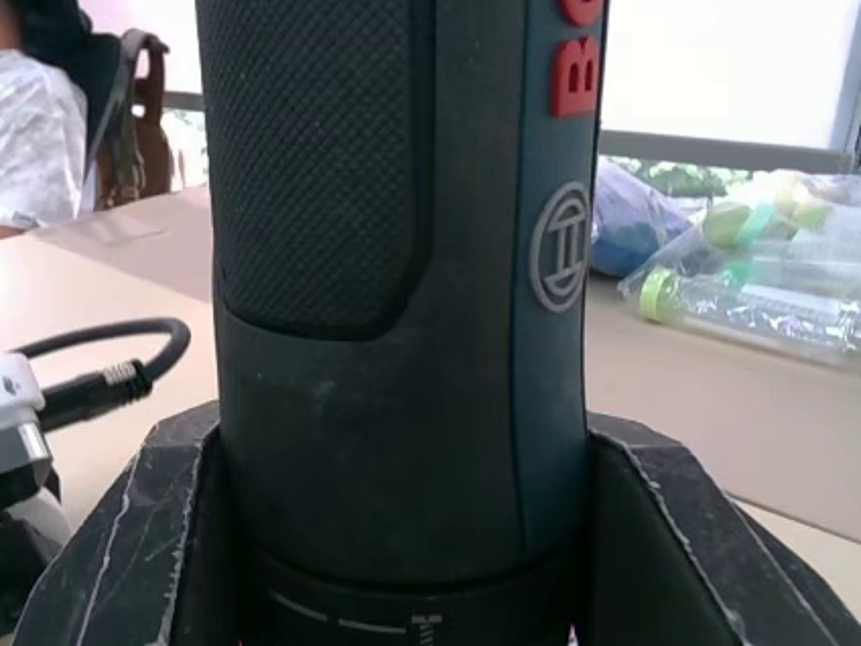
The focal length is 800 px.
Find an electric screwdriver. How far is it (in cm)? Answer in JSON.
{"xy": [401, 7], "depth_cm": 5.8}
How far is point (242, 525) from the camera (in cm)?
8.0
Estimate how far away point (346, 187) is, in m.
0.063
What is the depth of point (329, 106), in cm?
6.2
